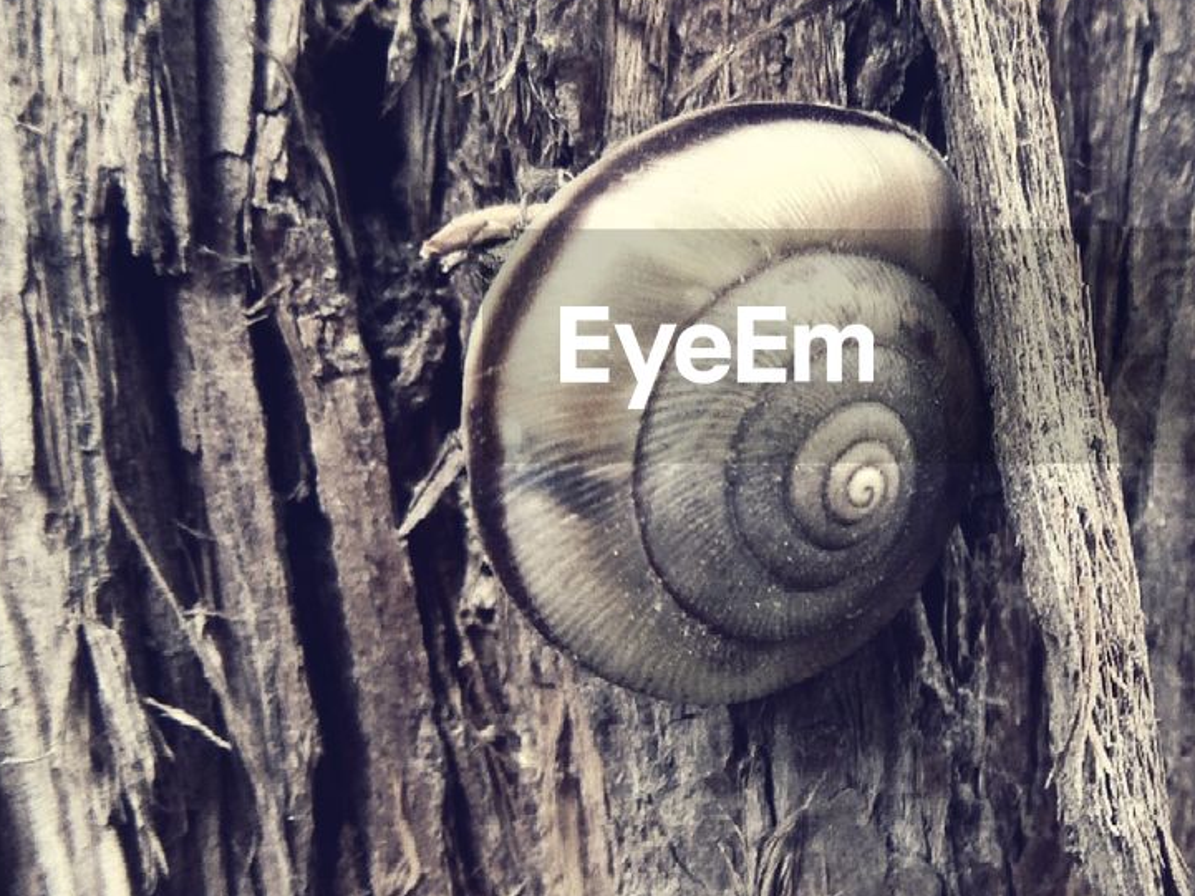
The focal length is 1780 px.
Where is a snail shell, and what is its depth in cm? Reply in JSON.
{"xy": [726, 459], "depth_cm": 8.9}
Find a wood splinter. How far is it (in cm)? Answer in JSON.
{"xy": [1041, 350], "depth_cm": 9.7}
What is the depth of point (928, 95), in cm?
9.8
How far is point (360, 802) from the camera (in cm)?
9.9
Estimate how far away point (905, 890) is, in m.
0.102
